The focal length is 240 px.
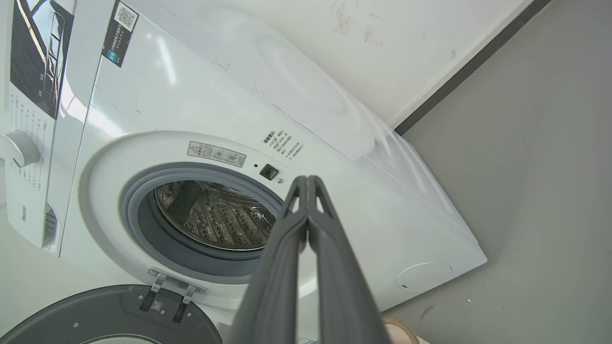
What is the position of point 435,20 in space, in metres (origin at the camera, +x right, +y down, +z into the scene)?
(0.407, -0.461, 0.715)

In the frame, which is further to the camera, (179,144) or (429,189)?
(429,189)

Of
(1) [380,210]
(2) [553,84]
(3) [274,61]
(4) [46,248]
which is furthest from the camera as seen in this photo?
(2) [553,84]

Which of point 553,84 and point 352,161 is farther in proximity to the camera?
point 553,84

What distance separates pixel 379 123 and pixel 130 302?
2.518 feet

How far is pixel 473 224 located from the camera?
54.1 centimetres

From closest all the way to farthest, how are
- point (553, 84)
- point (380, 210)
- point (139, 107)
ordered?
1. point (139, 107)
2. point (380, 210)
3. point (553, 84)

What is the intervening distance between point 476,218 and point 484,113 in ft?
1.085

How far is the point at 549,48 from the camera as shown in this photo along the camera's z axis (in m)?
0.595

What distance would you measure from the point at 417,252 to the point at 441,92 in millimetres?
649

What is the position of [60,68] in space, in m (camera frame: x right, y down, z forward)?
(-0.291, -0.121, 0.268)

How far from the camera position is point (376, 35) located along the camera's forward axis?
0.754 m

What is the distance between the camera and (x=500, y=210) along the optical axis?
1.661 feet

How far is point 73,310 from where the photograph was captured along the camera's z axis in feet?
1.398

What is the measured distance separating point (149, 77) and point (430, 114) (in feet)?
2.911

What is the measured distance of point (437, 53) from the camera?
30.18 inches

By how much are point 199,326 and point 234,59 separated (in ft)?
1.861

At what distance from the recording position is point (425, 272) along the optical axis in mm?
472

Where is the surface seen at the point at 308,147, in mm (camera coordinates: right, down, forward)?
(6, -29, 311)

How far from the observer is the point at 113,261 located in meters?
0.489

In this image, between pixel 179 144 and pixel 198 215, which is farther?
pixel 198 215

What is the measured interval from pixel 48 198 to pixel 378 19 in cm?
92.0

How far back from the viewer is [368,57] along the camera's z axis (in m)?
0.792
